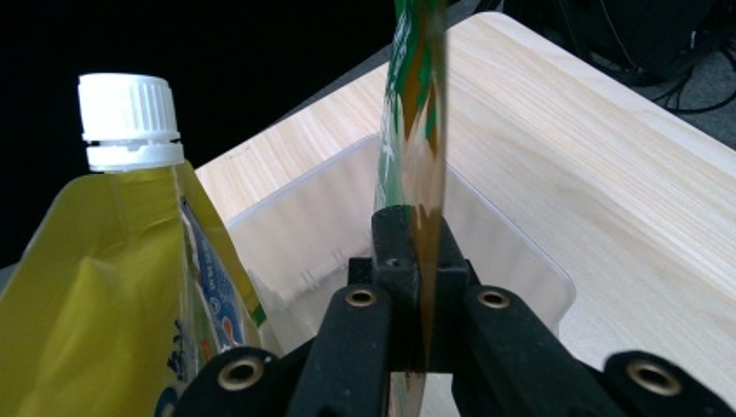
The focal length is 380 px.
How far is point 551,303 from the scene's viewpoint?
16.9 cm

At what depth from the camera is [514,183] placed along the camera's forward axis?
282 millimetres

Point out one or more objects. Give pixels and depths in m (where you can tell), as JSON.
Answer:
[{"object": "clear plastic bin", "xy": [512, 252]}, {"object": "white cap", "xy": [127, 120], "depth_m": 0.084}, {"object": "flat packet", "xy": [414, 148]}]

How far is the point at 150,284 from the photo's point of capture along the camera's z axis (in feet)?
0.274

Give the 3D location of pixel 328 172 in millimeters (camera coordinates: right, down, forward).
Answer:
(-20, -20, 203)

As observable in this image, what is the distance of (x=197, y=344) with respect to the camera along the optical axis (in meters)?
0.087

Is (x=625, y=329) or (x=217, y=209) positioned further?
(x=217, y=209)

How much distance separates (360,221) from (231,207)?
127 mm

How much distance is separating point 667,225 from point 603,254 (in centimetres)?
4.8

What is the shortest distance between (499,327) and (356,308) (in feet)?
0.083

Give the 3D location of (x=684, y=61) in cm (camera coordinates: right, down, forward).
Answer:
(89.6, -41.9, 105.5)

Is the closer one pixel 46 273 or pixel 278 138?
pixel 46 273

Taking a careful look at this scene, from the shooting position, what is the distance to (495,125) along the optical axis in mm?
313

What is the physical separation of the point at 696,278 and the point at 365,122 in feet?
0.855

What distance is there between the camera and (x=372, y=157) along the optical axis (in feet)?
0.701

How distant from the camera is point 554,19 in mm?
1160

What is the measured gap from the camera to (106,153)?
0.084 m

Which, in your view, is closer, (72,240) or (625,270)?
(72,240)
